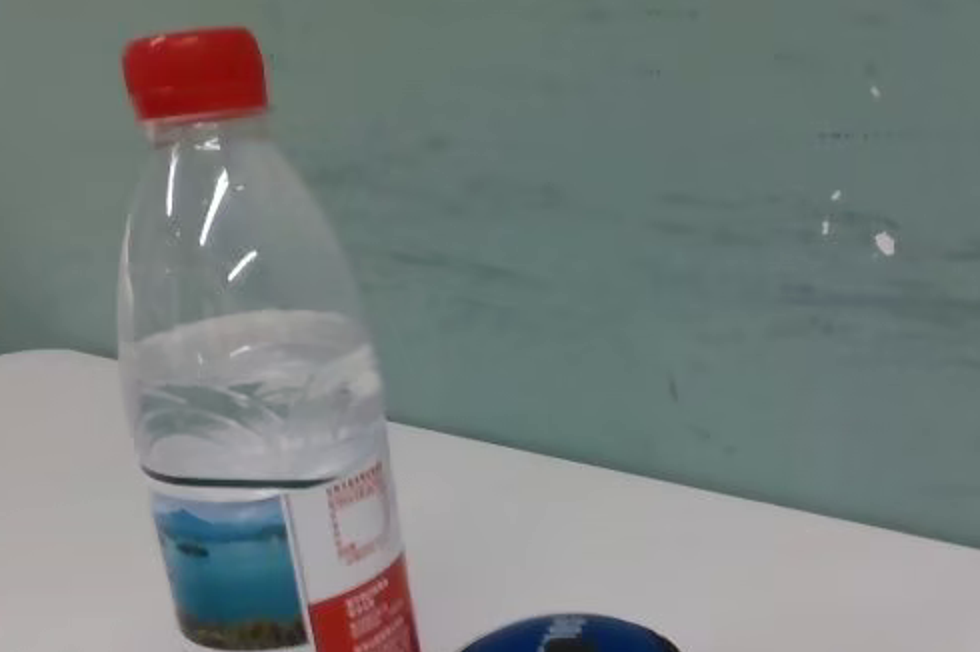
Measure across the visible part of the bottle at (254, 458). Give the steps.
True span ≈ 5.9 cm
Endpoints: (149, 482), (385, 430)
Apparent span = √((385 − 149)² + (482 − 430)²) = 242 px
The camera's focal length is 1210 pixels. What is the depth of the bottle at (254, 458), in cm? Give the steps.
Depth = focal length × true span ÷ apparent span = 1210 × 5.9 ÷ 242 = 29.5 cm
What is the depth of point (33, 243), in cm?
95.1
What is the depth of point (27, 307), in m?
1.00
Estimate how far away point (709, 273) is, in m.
0.55
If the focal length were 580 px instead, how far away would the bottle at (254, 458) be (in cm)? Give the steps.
Depth = focal length × true span ÷ apparent span = 580 × 5.9 ÷ 242 = 14.1 cm
